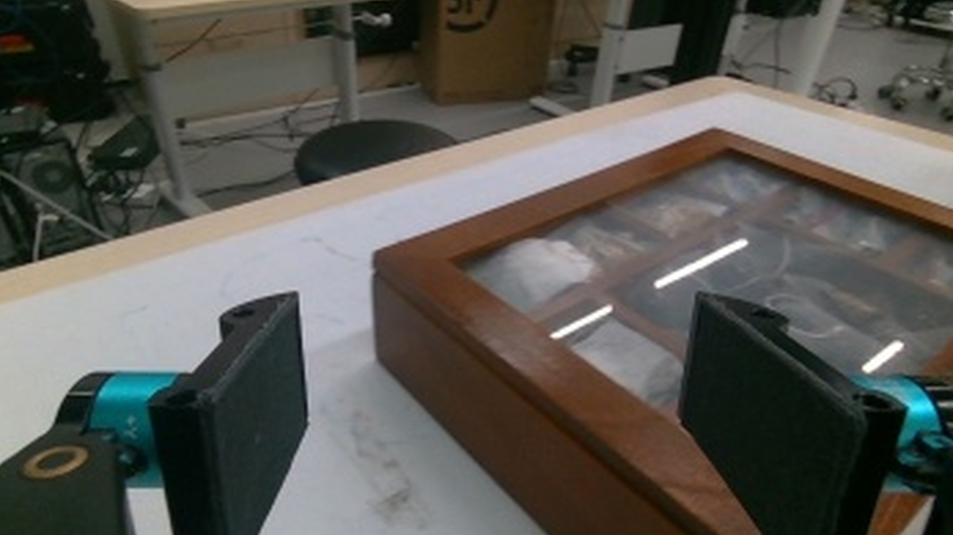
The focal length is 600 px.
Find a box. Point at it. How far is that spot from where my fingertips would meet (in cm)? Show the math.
Where the fingertips would meet: at (493, 365), depth ~ 11.4 cm
Box: at (484, 34), depth ~ 248.5 cm
Forward = object depth - fingertip depth = 248.5 - 11.4 = 237.1 cm
Right of the fingertips ~ 16.5 cm
Down from the fingertips ~ -123.0 cm
Straight-line distance = sqrt(forward**2 + right**2 + down**2) = sqrt(237.1**2 + 16.5**2 + (-123.0)**2) = 267.6 cm
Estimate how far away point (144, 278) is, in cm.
33.9
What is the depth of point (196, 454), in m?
0.071
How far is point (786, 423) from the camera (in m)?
0.081
